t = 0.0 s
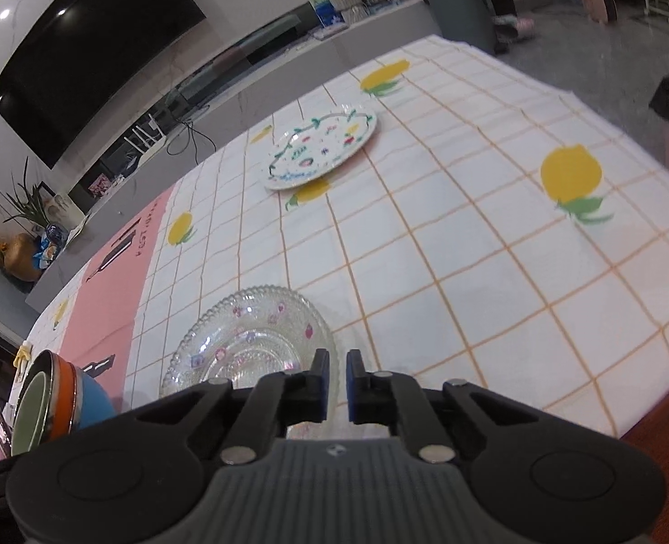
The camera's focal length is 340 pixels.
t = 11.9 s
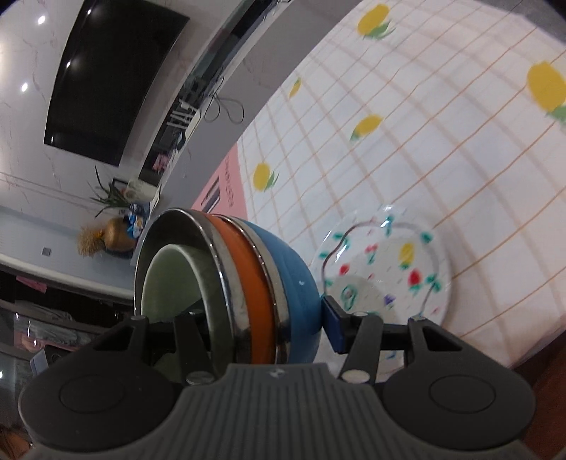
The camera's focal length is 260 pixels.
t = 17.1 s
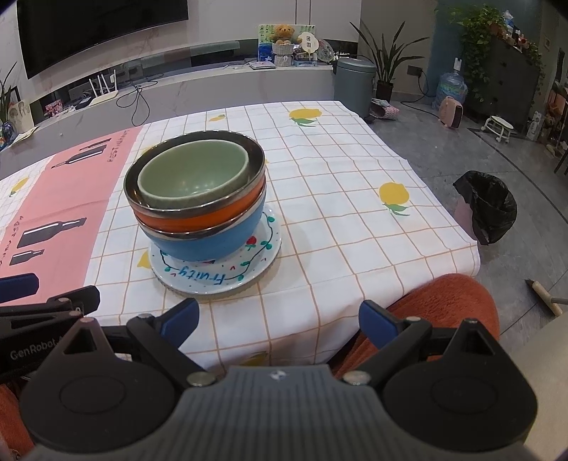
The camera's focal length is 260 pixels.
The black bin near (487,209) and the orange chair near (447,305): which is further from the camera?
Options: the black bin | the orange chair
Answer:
the black bin
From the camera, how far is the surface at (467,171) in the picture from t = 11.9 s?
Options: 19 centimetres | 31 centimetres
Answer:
19 centimetres
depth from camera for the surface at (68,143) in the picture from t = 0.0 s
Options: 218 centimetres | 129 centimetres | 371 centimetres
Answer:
129 centimetres
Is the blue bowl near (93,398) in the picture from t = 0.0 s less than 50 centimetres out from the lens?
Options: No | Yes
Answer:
Yes
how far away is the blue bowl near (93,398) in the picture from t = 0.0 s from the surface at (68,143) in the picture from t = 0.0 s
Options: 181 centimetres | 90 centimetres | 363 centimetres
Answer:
181 centimetres
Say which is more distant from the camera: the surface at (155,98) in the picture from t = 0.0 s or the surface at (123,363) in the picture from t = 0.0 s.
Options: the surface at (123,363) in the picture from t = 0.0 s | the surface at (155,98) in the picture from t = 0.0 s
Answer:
the surface at (155,98) in the picture from t = 0.0 s
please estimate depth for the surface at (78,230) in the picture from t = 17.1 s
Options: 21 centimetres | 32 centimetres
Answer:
32 centimetres
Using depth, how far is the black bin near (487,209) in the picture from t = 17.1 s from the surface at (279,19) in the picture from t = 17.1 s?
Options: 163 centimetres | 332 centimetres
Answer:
163 centimetres
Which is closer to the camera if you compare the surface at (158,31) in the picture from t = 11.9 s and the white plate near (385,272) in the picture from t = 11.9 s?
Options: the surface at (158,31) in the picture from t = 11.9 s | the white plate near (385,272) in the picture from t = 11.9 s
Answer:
the white plate near (385,272) in the picture from t = 11.9 s
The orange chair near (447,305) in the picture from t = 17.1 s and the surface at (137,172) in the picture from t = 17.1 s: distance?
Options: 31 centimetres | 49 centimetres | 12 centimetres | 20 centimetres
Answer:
31 centimetres
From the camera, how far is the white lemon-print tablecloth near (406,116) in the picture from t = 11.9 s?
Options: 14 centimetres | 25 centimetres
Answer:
25 centimetres
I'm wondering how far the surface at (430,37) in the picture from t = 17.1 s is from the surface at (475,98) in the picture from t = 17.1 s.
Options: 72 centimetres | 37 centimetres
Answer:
72 centimetres
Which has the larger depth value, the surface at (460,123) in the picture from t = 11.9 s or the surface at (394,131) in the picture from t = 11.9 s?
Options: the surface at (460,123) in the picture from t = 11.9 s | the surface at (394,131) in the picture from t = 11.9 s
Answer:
the surface at (394,131) in the picture from t = 11.9 s
